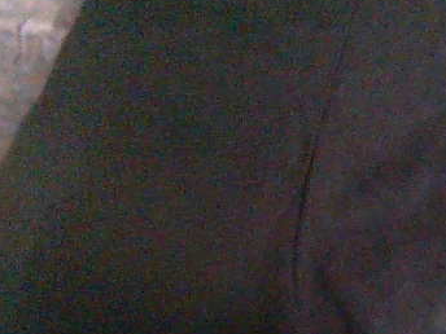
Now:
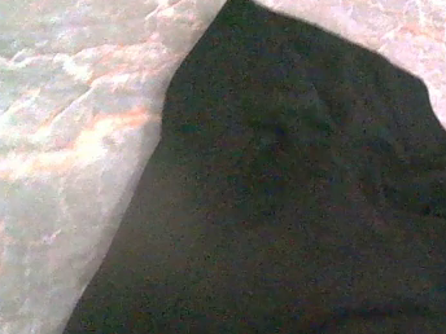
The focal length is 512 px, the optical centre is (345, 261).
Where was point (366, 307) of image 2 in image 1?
out of view
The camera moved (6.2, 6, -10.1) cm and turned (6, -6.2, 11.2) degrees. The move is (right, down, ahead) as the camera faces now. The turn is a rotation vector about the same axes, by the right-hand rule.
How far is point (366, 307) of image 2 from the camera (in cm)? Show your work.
Match in image 1: out of view, so can't triangulate
Estimated depth ≈ 28.5 cm
